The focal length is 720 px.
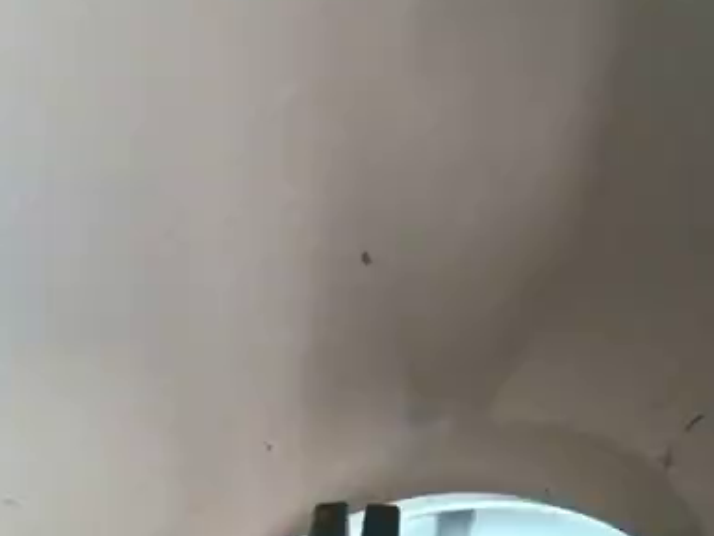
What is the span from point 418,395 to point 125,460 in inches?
3.10

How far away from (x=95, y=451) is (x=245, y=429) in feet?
0.124

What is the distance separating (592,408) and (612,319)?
0.092 feet

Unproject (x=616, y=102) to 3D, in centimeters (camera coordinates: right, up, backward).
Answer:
(7.1, 4.5, -19.2)

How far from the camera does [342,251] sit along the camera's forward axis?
186 mm

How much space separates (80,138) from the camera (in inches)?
6.64

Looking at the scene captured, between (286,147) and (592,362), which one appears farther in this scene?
(592,362)

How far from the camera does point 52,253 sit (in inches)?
6.80

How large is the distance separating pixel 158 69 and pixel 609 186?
0.121 metres

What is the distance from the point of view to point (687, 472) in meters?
0.223

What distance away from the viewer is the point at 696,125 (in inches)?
7.79

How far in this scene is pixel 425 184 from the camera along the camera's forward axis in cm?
18.7

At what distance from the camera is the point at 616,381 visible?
211mm

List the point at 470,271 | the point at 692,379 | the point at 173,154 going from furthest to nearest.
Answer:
the point at 692,379, the point at 470,271, the point at 173,154

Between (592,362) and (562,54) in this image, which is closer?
(562,54)

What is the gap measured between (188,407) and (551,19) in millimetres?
137

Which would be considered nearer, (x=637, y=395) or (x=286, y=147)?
(x=286, y=147)

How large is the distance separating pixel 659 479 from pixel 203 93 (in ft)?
0.585

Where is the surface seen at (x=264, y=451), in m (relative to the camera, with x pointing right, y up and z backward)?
(-0.025, -0.049, -0.193)

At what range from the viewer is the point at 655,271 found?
8.07 inches

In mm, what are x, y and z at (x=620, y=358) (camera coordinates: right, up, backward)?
(79, -27, -209)

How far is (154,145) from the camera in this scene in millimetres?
172

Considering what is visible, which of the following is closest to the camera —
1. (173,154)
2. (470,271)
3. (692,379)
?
(173,154)
